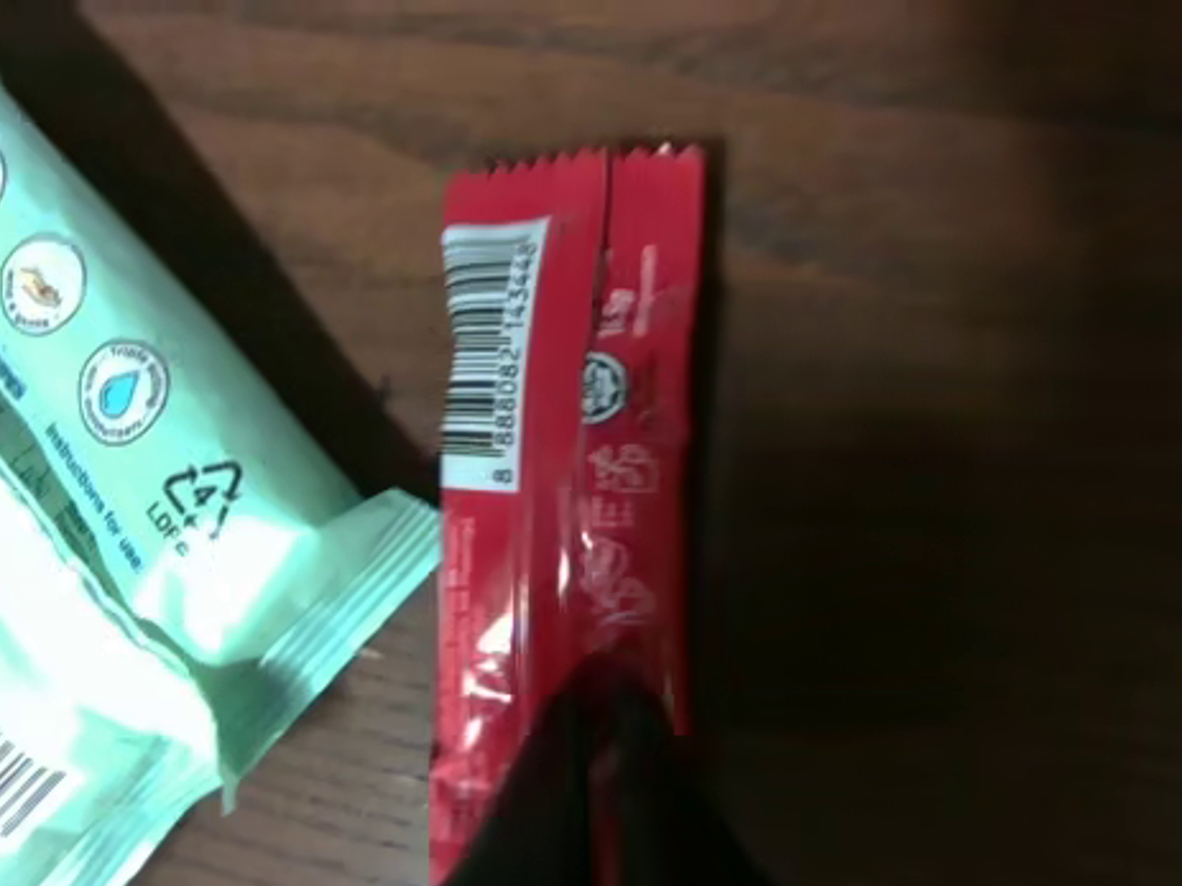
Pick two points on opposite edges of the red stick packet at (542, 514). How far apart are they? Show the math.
Actual size ≈ 2.7 cm
Edges: (445, 512), (680, 518)
Size in pixels = √((680 - 445)² + (518 - 512)²) = 235 px
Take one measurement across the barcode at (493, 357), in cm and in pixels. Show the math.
Actual size ≈ 3.2 cm
Edges: (493, 225), (493, 491)
Size in pixels = 491 - 225 = 266 px
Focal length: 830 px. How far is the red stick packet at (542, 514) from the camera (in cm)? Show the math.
Depth = focal length · actual size / size in pixels = 830 · 2.7 / 235 = 9.5 cm
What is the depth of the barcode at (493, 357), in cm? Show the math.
Depth = focal length · actual size / size in pixels = 830 · 3.2 / 266 = 10.0 cm
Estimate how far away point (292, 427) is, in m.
0.106
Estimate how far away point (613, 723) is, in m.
0.083
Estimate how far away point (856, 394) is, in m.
0.096
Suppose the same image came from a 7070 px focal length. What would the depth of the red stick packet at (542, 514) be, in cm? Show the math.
Depth = focal length · actual size / size in pixels = 7070 · 2.7 / 235 = 81.2 cm
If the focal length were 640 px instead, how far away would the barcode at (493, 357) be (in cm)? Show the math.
Depth = focal length · actual size / size in pixels = 640 · 3.2 / 266 = 7.7 cm
